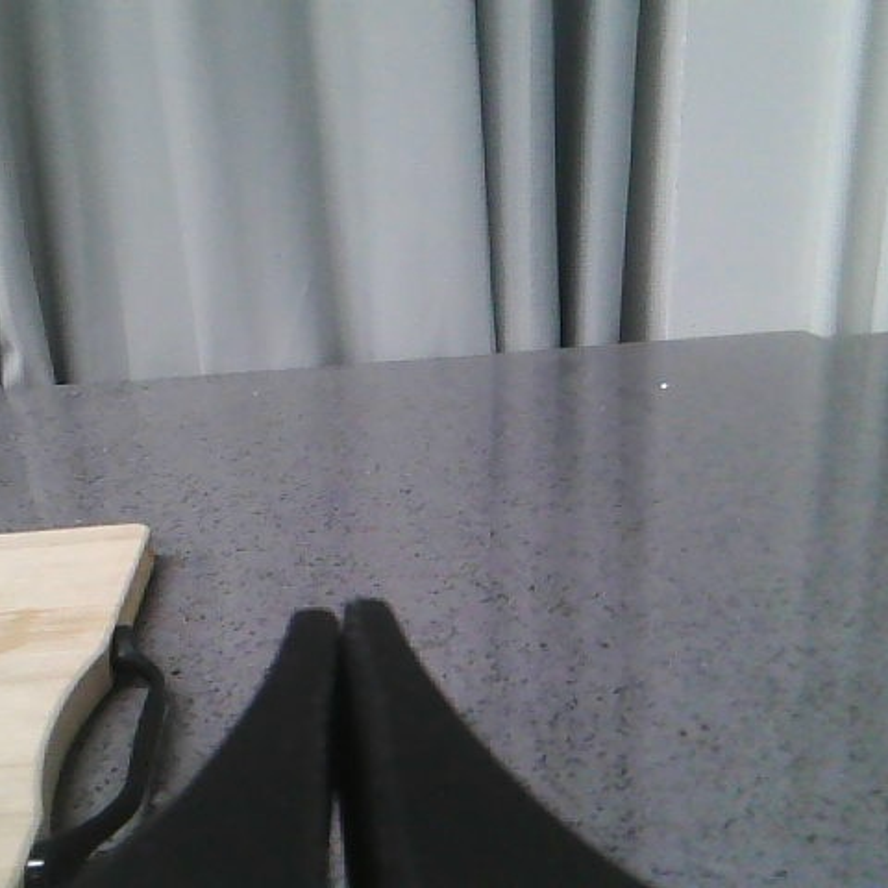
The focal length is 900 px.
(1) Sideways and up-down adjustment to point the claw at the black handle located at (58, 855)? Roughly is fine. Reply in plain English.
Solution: Translate 0.07 m to the left and 0.11 m down.
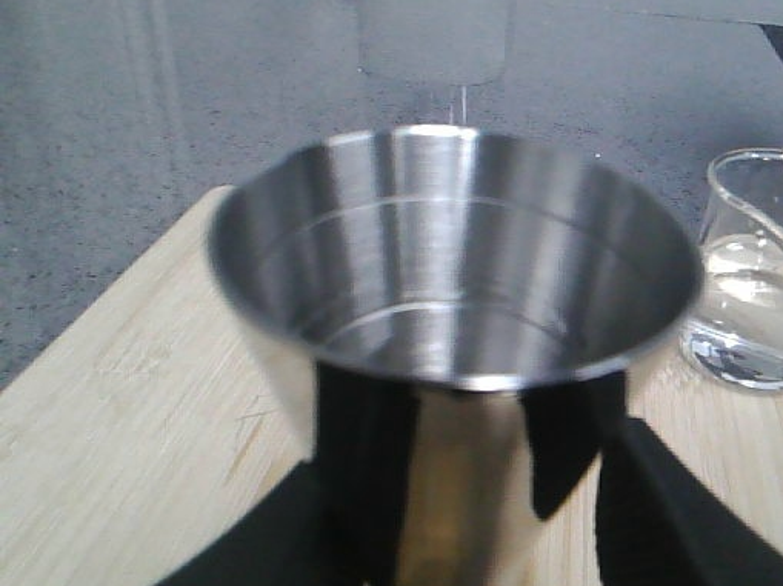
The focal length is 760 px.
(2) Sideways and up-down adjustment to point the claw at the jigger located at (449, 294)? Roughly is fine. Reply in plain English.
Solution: Translate 0.01 m to the left and 0.03 m up.
